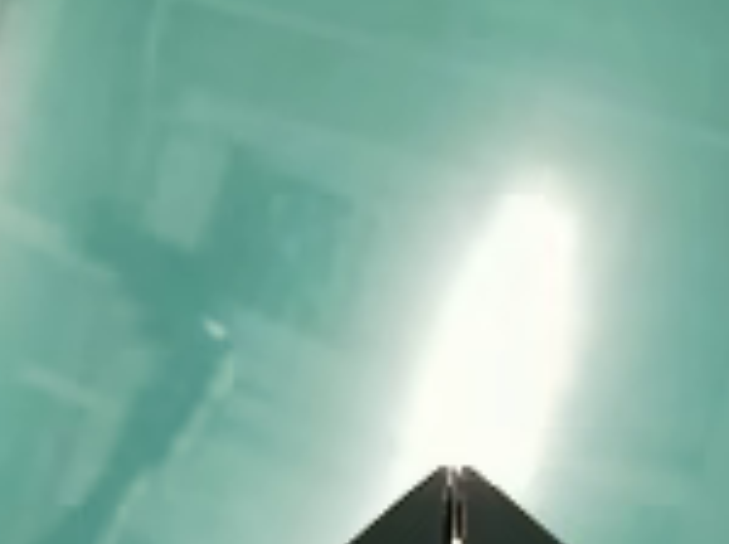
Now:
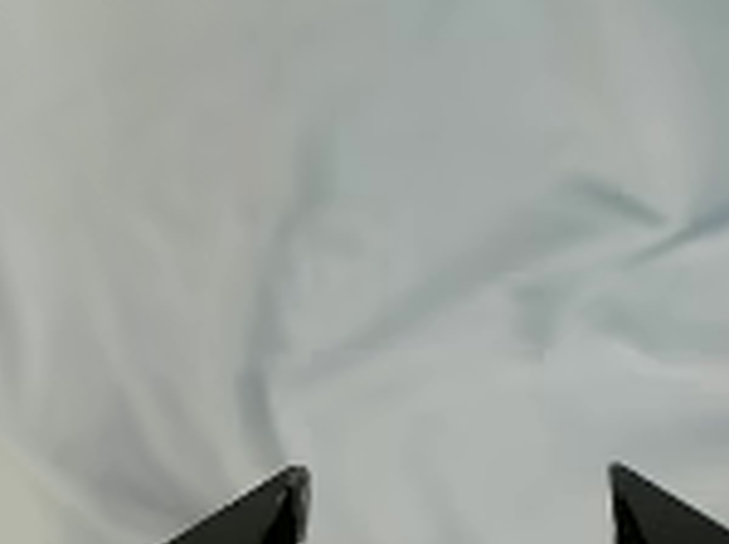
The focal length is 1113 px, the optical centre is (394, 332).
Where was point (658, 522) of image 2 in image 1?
on the gripper
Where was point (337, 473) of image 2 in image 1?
out of view
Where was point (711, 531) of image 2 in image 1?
on the gripper
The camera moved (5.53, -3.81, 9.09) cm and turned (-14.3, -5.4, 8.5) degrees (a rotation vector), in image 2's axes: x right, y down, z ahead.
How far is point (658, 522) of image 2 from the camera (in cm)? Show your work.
Match in image 1: it moves with the camera, so can't triangulate
Estimated depth ≈ 14.7 cm
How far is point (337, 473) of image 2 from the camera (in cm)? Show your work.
Match in image 1: out of view, so can't triangulate
Estimated depth ≈ 42.8 cm
